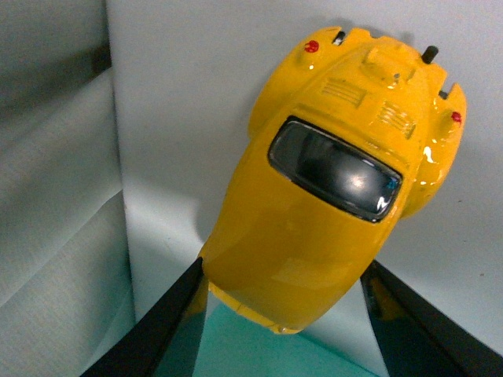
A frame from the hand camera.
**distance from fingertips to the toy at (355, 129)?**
53mm.

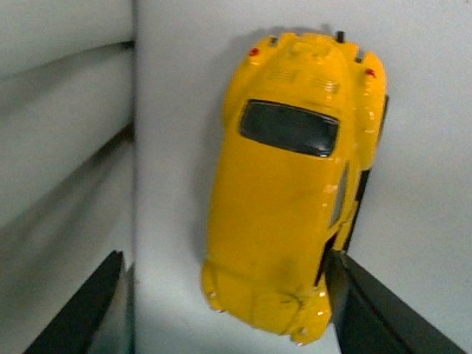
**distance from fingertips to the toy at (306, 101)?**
45mm.

